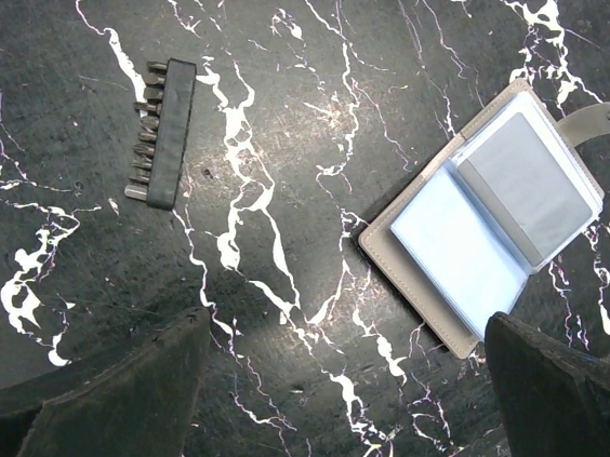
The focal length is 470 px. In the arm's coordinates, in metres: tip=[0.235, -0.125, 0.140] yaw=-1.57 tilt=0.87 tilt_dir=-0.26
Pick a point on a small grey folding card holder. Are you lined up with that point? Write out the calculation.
Small grey folding card holder: at (500, 202)
Going straight down, the gripper lands at: (282, 285)
Gap right in the picture ≈ 0.133 m
Gap up in the picture ≈ 0.050 m
Picture right, in the arm's axes = (cos(yaw), sin(yaw)) = (cos(-1.57), sin(-1.57)) = (0.001, -1.000)
Picture up, in the arm's axes = (-sin(yaw), cos(yaw)) = (1.000, 0.001)
Move = gap right * picture right + gap up * picture up = 0.133 * (0.001, -1.000) + 0.050 * (1.000, 0.001) = (0.050, -0.133) m
Goal = tip + move = (0.235, -0.125) + (0.050, -0.133) = (0.285, -0.258) m
Distance to move = sqrt(0.050^2 + (-0.133)^2) = 0.142 m
Lined up (within 0.02 m)? 0.142 >= 0.02, so no
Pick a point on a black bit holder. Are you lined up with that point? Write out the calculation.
Black bit holder: at (171, 78)
Going straight down, the gripper lands at: (282, 285)
Gap right in the picture ≈ -0.059 m
Gap up in the picture ≈ 0.110 m
Picture right, in the arm's axes = (cos(yaw), sin(yaw)) = (cos(-1.57), sin(-1.57)) = (0.001, -1.000)
Picture up, in the arm's axes = (-sin(yaw), cos(yaw)) = (1.000, 0.001)
Move = gap right * picture right + gap up * picture up = -0.059 * (0.001, -1.000) + 0.110 * (1.000, 0.001) = (0.110, 0.059) m
Goal = tip + move = (0.235, -0.125) + (0.110, 0.059) = (0.345, -0.066) m
Distance to move = sqrt(0.110^2 + 0.059^2) = 0.125 m
Lined up (within 0.02 m)? 0.125 >= 0.02, so no
